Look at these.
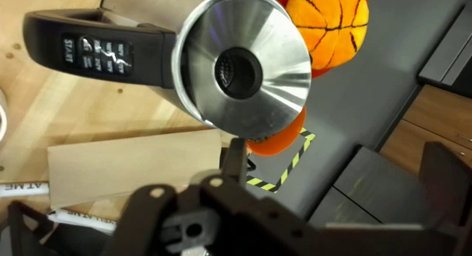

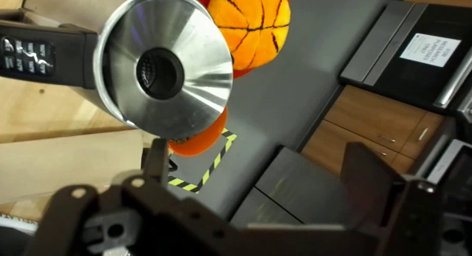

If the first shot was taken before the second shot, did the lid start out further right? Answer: yes
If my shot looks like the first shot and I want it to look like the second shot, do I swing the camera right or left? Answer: right
